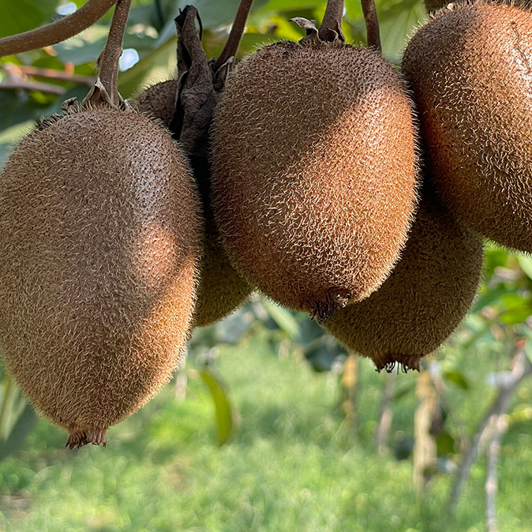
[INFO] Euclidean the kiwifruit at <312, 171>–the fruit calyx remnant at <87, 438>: 8.6 cm.
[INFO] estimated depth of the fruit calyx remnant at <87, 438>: 28.1 cm.
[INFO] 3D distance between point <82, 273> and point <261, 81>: 6.9 cm.
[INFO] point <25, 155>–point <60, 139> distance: 1.1 cm.
